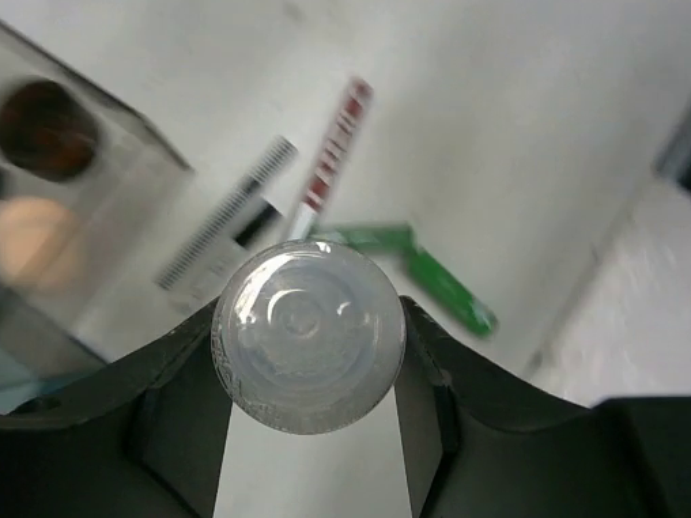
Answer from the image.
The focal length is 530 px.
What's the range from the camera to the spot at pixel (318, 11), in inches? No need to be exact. Approx. 15 in.
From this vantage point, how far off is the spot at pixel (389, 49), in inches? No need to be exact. Approx. 15 in.
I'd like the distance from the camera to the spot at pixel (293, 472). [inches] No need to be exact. Approx. 14 in.
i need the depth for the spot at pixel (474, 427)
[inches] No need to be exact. Approx. 3 in.
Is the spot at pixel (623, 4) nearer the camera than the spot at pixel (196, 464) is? No.
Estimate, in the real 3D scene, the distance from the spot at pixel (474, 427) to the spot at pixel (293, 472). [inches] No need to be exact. Approx. 12 in.
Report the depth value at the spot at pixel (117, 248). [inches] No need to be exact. Approx. 14 in.
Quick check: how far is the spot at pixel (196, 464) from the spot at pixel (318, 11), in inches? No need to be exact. Approx. 14 in.
